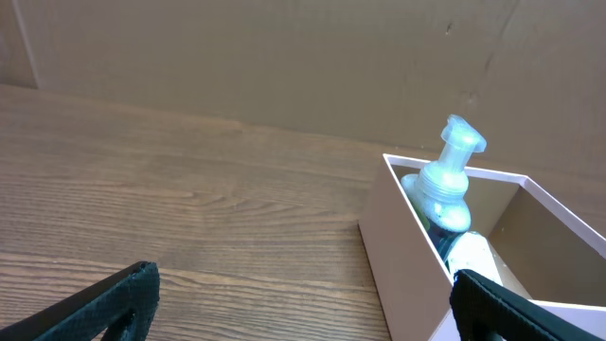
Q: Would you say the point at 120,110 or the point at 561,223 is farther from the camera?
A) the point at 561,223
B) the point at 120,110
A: B
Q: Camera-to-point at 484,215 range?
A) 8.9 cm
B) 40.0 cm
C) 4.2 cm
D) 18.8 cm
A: B
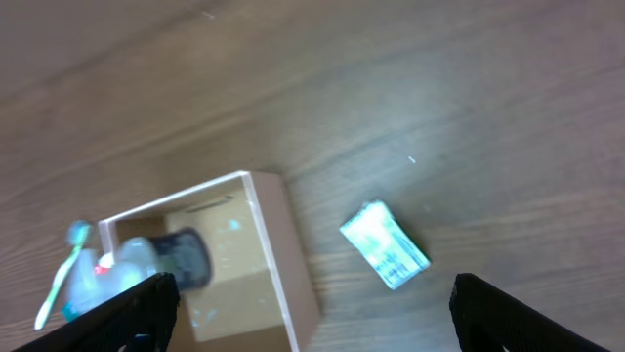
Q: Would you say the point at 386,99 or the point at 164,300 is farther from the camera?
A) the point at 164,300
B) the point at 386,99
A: B
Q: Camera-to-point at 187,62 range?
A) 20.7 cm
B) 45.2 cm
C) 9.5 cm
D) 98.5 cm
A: B
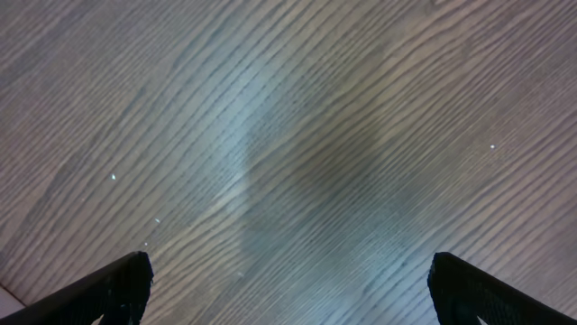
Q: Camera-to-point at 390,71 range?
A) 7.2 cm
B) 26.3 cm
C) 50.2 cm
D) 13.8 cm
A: B
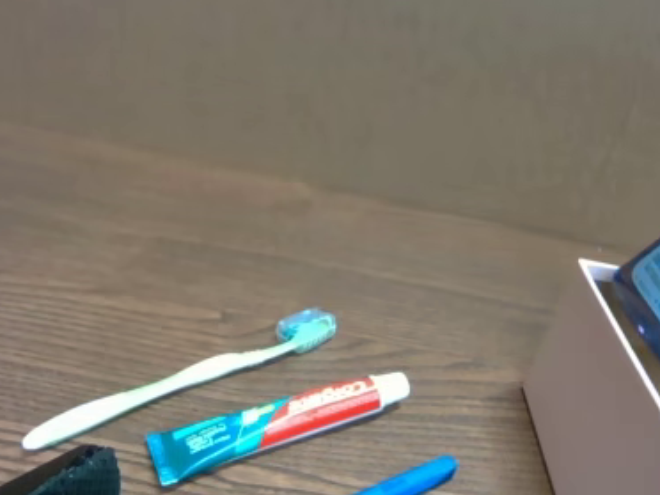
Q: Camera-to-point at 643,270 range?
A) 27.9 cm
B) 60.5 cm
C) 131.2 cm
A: A
